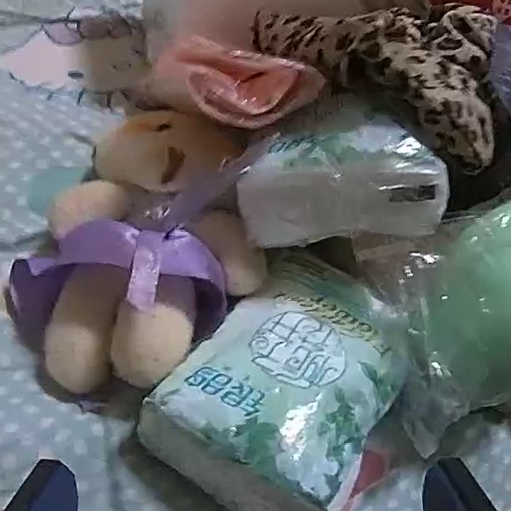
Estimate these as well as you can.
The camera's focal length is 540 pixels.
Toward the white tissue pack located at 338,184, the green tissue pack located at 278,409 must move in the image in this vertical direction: up.
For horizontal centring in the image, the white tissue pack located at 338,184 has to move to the left.
